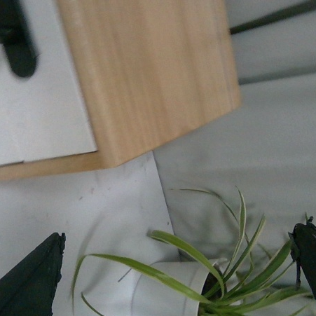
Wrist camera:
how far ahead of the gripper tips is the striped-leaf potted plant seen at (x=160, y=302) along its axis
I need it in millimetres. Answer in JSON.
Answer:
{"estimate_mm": 196}
